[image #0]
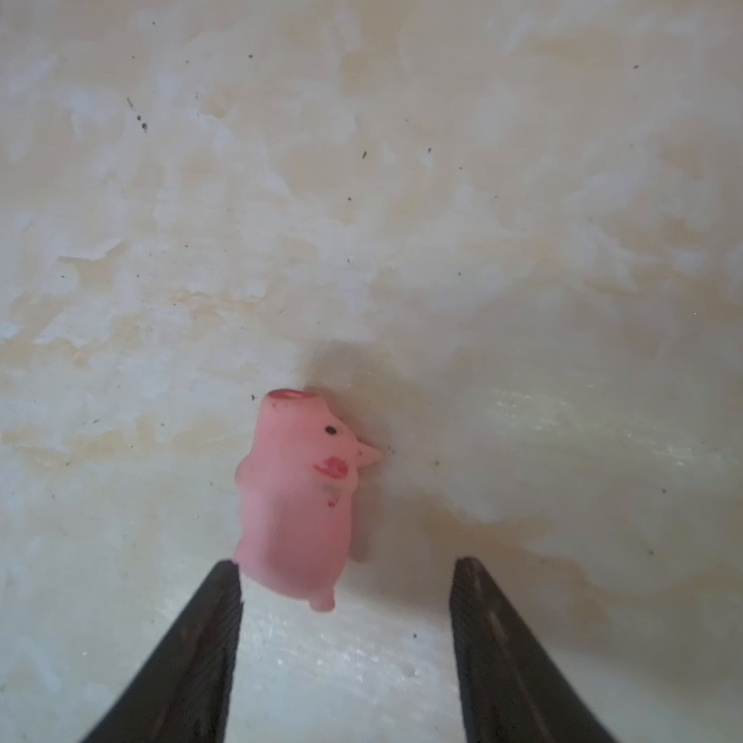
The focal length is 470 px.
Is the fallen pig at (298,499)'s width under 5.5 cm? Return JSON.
{"estimate": true}
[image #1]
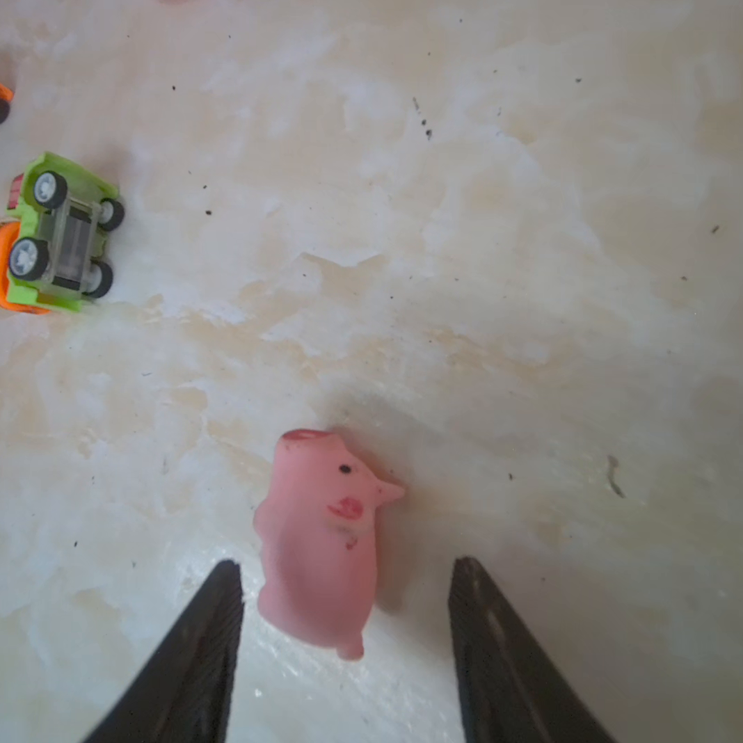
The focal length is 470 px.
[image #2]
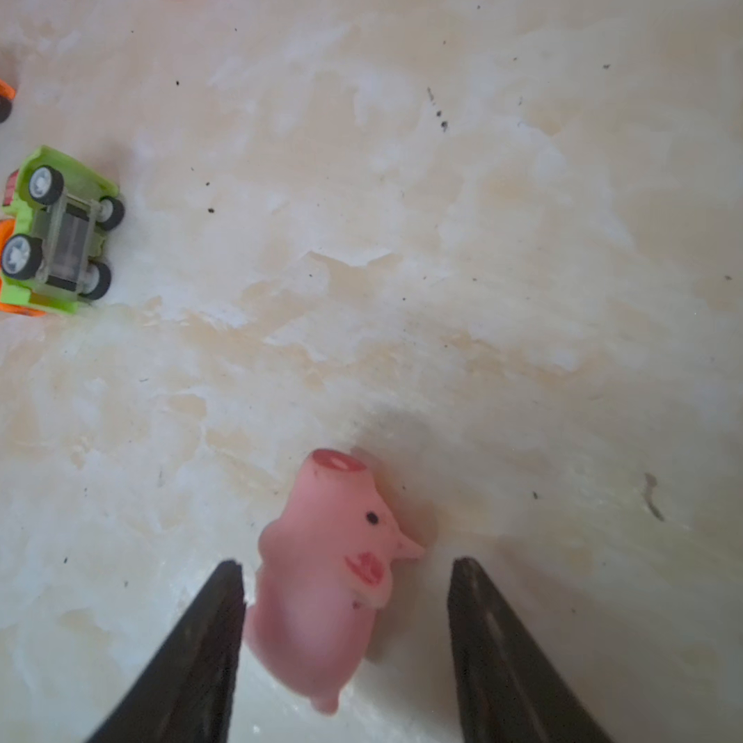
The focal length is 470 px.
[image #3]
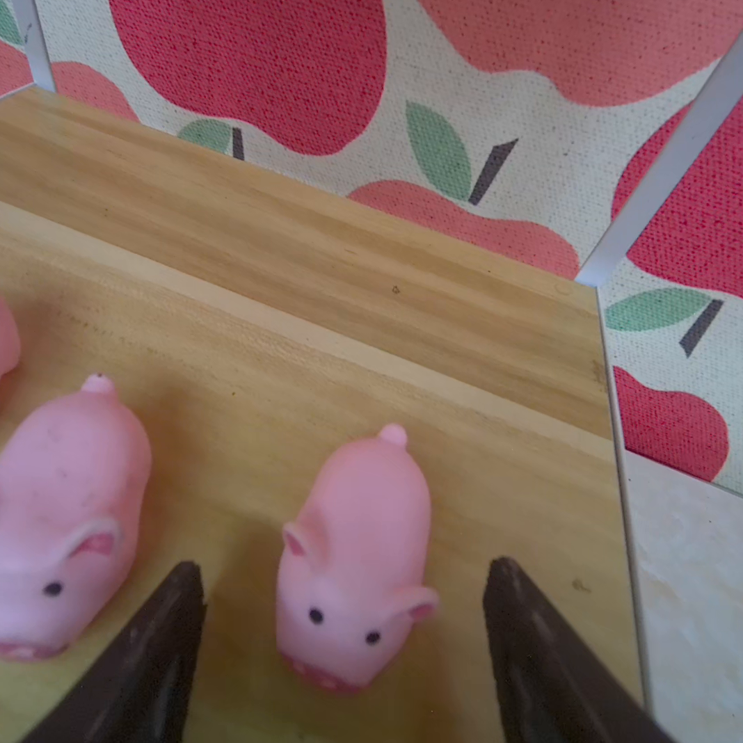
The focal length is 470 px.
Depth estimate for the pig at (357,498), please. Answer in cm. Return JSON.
{"estimate_cm": 9.9}
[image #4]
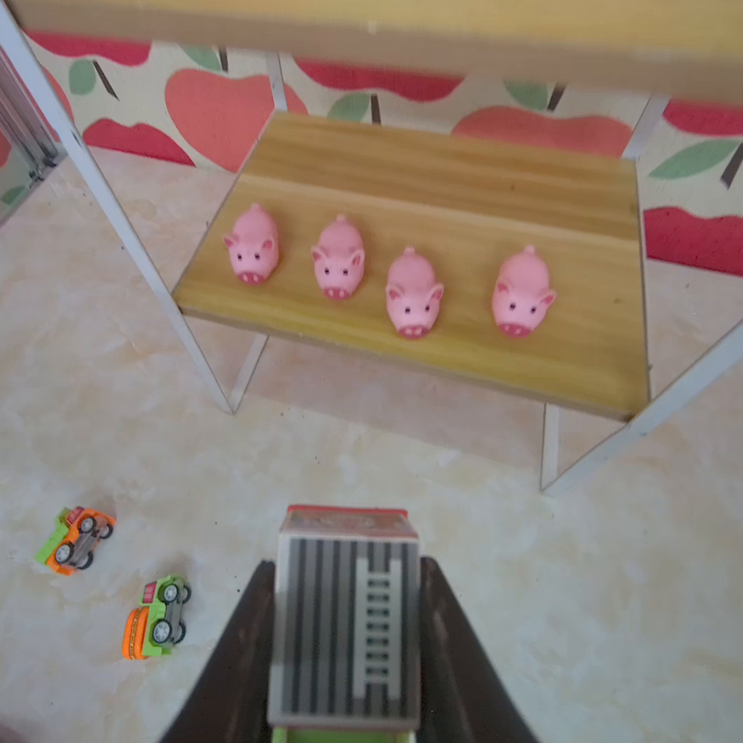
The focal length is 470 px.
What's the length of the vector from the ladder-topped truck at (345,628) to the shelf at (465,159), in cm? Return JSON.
{"estimate_cm": 33.7}
